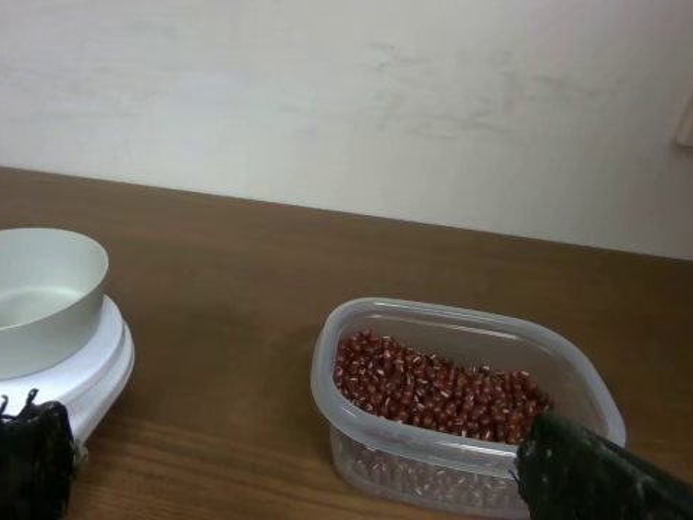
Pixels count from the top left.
(1) How far away from the viewer does the tub at x=452, y=397 sit? Answer in a sentence.
Solution: It's about 28.6 cm away.
(2) closest to cam between the surface at x=558, y=379 and the surface at x=462, y=77? Tell me briefly.
Solution: The surface at x=558, y=379.
(3) What's the camera's distance to the surface at x=207, y=373? Answer in a sentence.
Solution: I'd say 33.9 cm.
(4) What distance separates the surface at x=32, y=70 from the camera? Answer in a sentence.
Solution: Its depth is about 56.6 cm.
(5) Find the distance between the surface at x=81, y=220 and the camera. Tell me briefly.
Solution: 52.1 cm, roughly.
(6) depth check: the surface at x=576, y=494 vs the surface at x=340, y=262, which is farther
Answer in a sentence.
Solution: The surface at x=340, y=262 is the more distant one.
